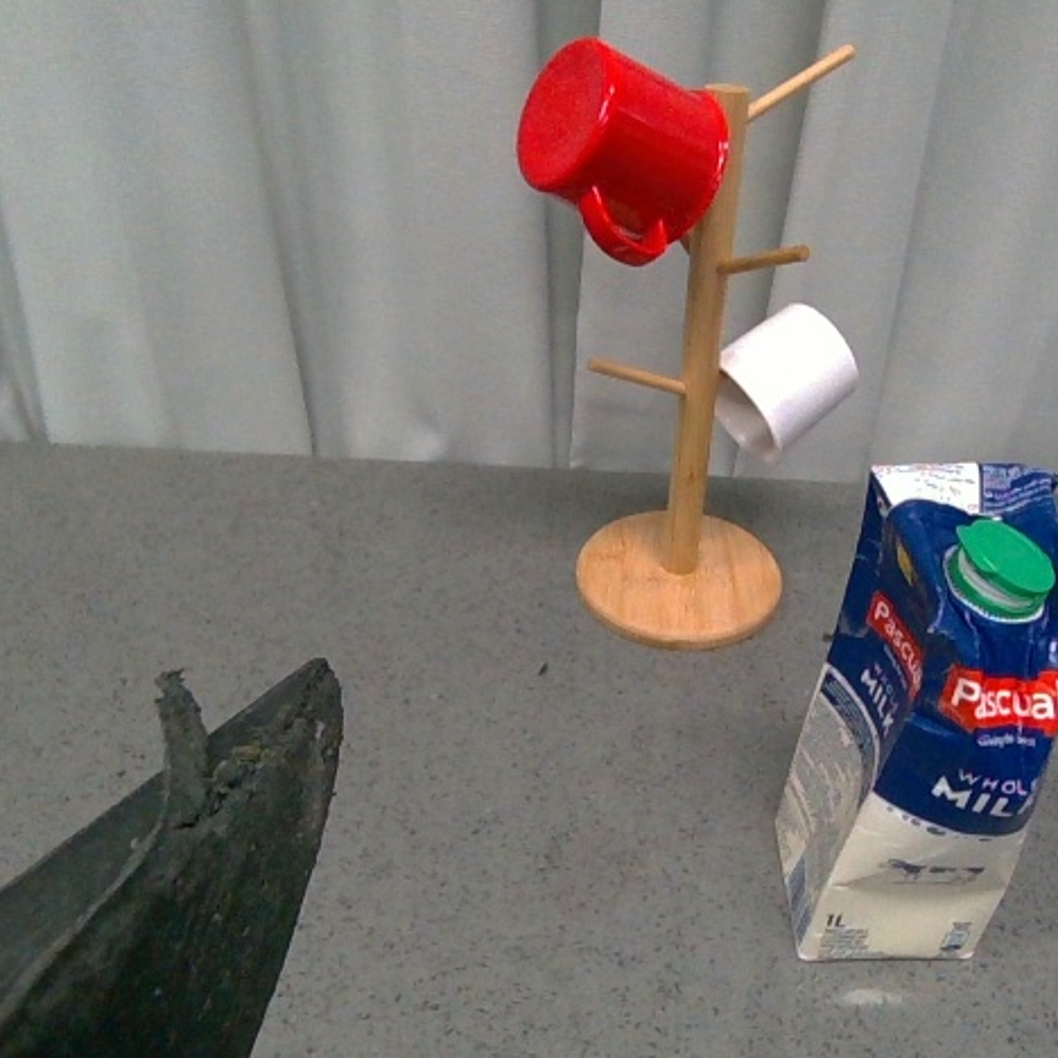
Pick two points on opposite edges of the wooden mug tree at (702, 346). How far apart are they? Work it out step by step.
Physical size ≈ 29.6 cm
Edges: (662, 646), (737, 86)
Size in the image = sqrt((737 - 662)^2 + (646 - 86)^2) = 565 px
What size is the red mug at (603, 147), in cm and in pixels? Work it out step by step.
Physical size ≈ 9.3 cm
Edges: (523, 109), (711, 199)
Size in the image = sqrt((711 - 523)^2 + (199 - 109)^2) = 208 px
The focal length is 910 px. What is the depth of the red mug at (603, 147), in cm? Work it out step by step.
Depth = focal length * physical size / size in the image = 910 * 9.3 / 208 = 40.7 cm
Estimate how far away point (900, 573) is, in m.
0.30
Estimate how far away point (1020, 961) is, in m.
0.38
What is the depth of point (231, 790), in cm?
7.6
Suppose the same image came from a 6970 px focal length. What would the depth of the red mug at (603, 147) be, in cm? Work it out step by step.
Depth = focal length * physical size / size in the image = 6970 * 9.3 / 208 = 311.6 cm
